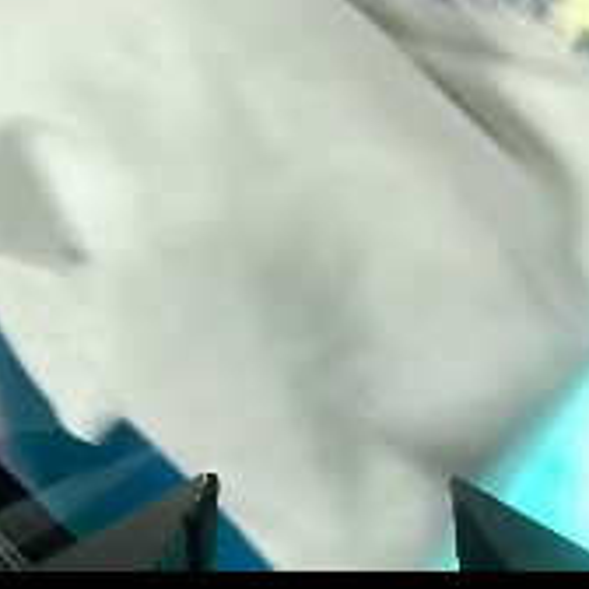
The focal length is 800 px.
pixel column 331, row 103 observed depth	27.9 cm
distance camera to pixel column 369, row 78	26.8 cm
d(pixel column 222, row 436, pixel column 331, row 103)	14.1 cm
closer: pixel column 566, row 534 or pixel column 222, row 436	pixel column 566, row 534
